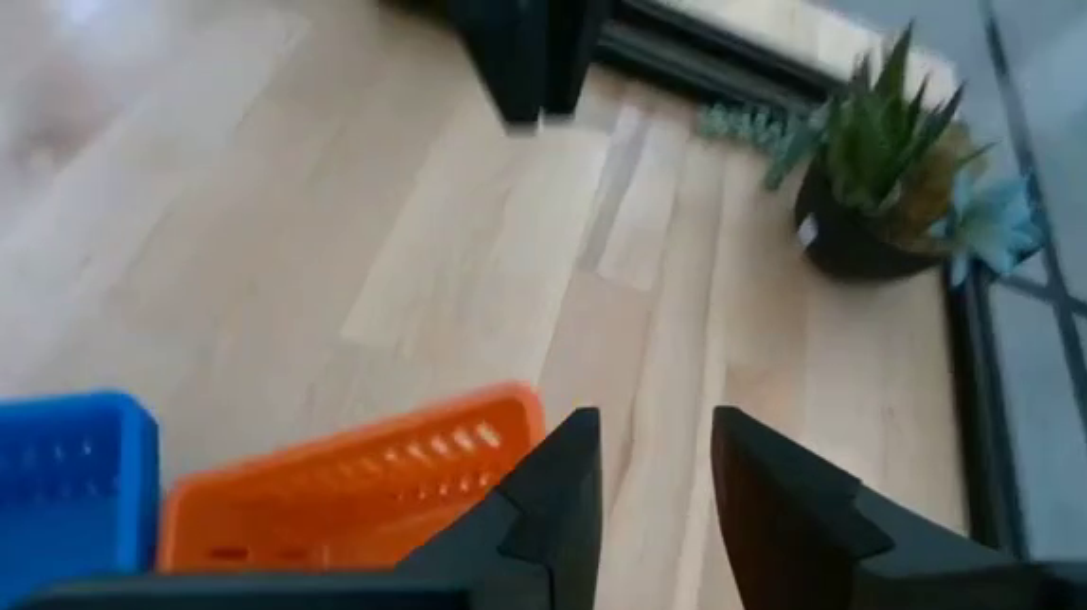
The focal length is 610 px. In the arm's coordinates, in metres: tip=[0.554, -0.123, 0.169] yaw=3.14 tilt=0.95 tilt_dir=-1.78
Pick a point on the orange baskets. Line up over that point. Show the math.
Orange baskets: pixel (341, 482)
Going straight down, the gripper lands at: (511, 598)
Error right in the picture ≈ -0.069 m
Error up in the picture ≈ 0.028 m
Picture right, in the arm's axes = (cos(yaw), sin(yaw)) = (cos(3.14), sin(3.14)) = (-1.000, 0.002)
Picture up, in the arm's axes = (-sin(yaw), cos(yaw)) = (-0.002, -1.000)
Move = error right × picture right + error up × picture up = -0.069 × (-1.000, 0.002) + 0.028 × (-0.002, -1.000) = (0.069, -0.028) m
Target = tip + move = (0.554, -0.123) + (0.069, -0.028) = (0.623, -0.151) m
Distance to move = √(0.069² + (-0.028)²) = 0.074 m
Lined up already (within 0.02 m)? 0.074 ≥ 0.02, so no
